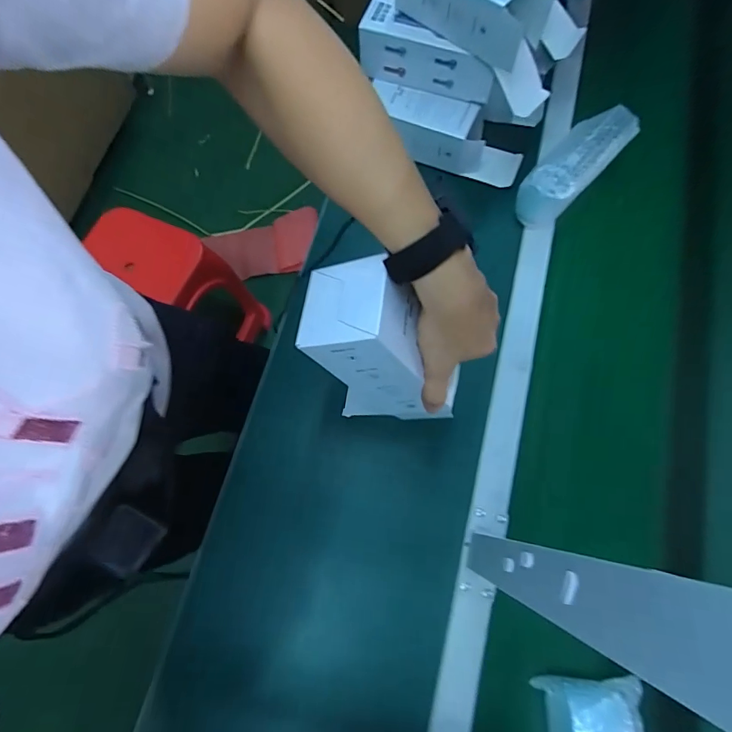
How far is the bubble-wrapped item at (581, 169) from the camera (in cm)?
62.8
